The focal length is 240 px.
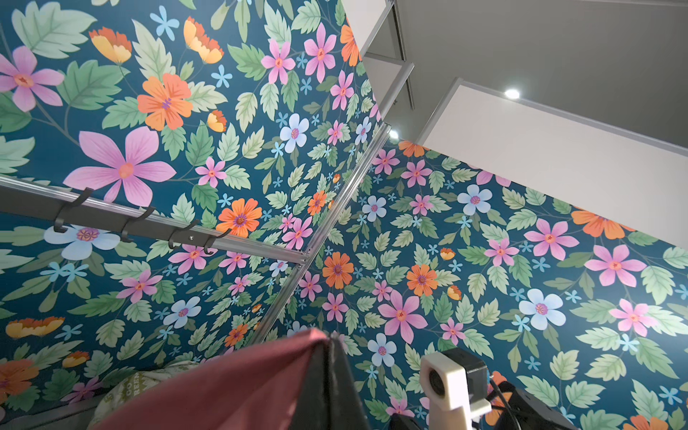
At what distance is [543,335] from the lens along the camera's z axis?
1.889 feet

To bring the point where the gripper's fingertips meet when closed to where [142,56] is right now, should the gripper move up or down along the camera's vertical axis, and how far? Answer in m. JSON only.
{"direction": "up", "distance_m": 0.255}

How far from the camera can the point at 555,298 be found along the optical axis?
1.907ft

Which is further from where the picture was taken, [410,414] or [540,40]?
[540,40]

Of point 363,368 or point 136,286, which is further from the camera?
point 136,286

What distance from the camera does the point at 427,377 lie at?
218 millimetres

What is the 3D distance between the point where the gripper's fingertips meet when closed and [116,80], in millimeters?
423

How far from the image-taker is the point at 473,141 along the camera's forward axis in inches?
30.95

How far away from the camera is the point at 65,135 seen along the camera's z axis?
12.18 inches

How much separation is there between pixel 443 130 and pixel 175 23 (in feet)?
2.60

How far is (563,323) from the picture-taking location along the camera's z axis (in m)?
0.57

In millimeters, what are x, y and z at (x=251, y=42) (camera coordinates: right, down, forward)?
(-134, -280, 408)

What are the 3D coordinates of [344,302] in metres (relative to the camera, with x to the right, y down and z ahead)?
(0.046, 0.267, 0.812)

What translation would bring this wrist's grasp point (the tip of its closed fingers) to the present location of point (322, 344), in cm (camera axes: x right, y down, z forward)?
(-0.2, -0.8, -0.7)

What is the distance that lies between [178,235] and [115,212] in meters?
0.10

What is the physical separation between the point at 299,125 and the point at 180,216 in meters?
0.32

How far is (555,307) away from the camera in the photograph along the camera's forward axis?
577mm

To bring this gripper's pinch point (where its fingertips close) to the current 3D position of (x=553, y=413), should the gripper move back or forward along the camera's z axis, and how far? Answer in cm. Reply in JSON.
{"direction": "forward", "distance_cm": 14.5}

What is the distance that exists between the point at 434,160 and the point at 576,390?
2.058 ft

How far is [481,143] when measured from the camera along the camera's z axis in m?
0.77

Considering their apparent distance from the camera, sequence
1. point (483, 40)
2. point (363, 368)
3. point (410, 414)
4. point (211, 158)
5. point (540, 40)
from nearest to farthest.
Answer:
point (363, 368) < point (211, 158) < point (410, 414) < point (540, 40) < point (483, 40)

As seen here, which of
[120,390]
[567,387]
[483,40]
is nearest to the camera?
[120,390]

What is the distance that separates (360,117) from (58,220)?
684mm

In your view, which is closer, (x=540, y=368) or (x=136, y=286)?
(x=136, y=286)

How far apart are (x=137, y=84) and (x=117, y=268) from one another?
0.31m

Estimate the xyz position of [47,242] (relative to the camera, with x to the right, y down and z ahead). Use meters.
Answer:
(-0.417, 0.033, 0.352)

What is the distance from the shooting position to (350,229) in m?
0.86
